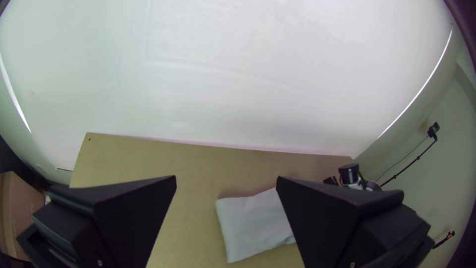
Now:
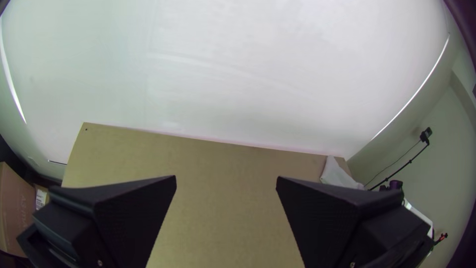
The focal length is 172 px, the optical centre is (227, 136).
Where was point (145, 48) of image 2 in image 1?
[140, 58]
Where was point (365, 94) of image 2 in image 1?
[369, 92]
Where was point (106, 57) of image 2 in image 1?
[103, 68]
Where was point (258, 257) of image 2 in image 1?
[261, 261]
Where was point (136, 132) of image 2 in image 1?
[138, 139]
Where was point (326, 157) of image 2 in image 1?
[331, 157]
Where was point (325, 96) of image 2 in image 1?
[328, 96]
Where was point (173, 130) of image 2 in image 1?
[174, 136]
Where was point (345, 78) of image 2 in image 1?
[348, 77]
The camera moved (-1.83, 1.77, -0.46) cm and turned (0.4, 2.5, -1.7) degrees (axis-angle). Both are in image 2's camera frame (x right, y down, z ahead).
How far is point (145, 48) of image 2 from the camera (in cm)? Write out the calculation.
Same point in image 1: (140, 58)
Lens distortion: too large to triangulate
Depth by eye: about 30.6 cm
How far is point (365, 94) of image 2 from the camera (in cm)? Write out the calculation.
Same point in image 1: (369, 92)
Lens distortion: too large to triangulate
Depth by eye: about 49.7 cm
